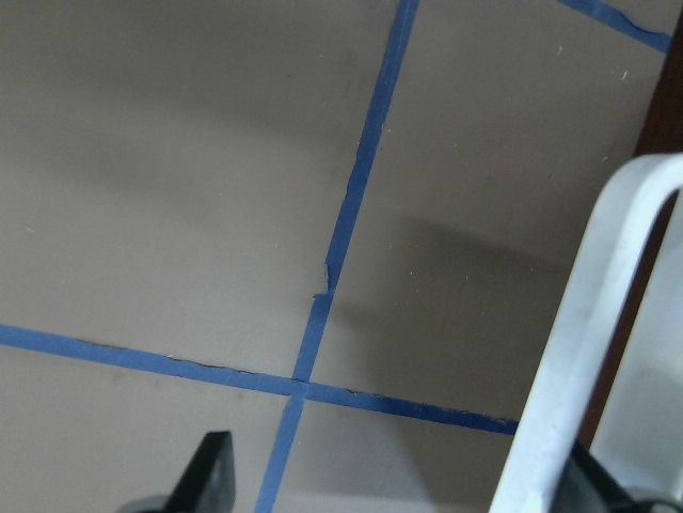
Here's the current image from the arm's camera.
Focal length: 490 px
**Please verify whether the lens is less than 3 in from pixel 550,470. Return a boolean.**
False

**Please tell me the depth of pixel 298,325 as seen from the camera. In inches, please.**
10.5 in

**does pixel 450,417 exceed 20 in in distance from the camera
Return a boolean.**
False

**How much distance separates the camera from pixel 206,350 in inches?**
10.1 in

